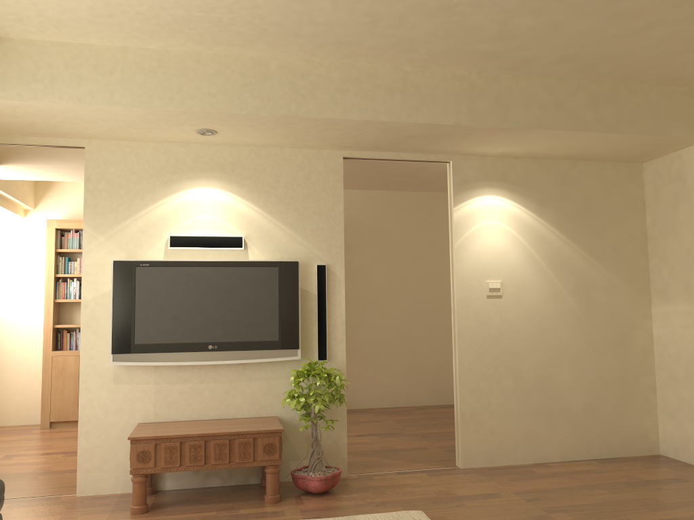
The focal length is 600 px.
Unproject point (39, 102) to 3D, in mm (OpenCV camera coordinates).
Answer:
(-1902, -975, 3719)

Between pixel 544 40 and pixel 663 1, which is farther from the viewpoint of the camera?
pixel 544 40

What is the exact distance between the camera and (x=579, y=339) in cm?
520

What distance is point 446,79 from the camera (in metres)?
4.30

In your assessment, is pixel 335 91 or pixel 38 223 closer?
pixel 335 91

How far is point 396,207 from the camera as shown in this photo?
838 centimetres

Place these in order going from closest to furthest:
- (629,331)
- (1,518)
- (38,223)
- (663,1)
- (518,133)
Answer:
(1,518), (663,1), (518,133), (629,331), (38,223)

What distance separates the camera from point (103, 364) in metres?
4.39

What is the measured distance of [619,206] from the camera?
5402 millimetres

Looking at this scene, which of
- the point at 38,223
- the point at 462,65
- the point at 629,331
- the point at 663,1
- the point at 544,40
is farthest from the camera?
the point at 38,223

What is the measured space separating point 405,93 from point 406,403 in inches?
198

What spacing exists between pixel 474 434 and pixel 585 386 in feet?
3.59

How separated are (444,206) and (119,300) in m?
5.28

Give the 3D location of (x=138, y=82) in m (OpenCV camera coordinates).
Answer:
(-1.34, -1.14, 3.85)

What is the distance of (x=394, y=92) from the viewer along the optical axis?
4.21m

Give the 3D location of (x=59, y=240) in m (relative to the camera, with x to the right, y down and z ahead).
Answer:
(-3.46, -0.24, 7.24)

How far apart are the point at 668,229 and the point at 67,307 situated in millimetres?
6640

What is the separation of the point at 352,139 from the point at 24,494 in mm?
3545

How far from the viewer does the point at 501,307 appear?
16.7 ft

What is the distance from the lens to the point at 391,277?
8279 mm

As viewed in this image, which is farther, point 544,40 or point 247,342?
point 247,342

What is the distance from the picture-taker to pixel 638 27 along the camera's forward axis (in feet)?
12.1

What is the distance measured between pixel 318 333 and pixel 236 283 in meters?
0.75
